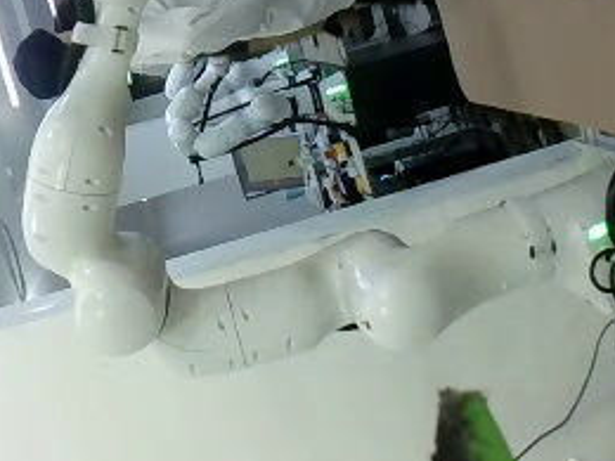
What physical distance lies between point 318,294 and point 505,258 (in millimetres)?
236

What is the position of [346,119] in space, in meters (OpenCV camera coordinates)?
(0.155, -0.430, 3.282)

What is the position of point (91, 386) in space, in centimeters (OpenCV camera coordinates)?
(-51.5, 37.9, 197.7)

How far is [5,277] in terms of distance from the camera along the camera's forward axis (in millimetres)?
4412

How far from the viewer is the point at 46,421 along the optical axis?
197.7 cm

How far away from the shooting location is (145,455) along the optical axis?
2.002 m

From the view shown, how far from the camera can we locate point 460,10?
1.103m

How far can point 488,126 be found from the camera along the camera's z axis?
3494 mm

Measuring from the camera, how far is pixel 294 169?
14.167 ft

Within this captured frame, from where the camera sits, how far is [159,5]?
6.391ft

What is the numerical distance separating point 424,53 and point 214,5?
4.892 ft

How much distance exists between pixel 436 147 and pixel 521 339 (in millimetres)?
1748

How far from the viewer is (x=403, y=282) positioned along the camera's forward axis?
1.005 meters

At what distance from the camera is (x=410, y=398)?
202.6 centimetres

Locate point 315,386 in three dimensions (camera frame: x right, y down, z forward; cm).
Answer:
(2.3, 37.3, 201.1)
